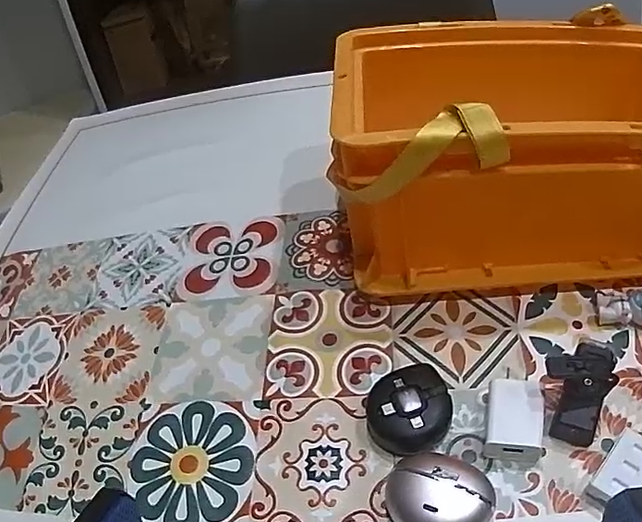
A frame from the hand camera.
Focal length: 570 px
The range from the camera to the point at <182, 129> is 691 millimetres.
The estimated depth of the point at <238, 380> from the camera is 399 millimetres.
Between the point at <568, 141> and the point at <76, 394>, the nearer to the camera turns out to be the point at <568, 141>.
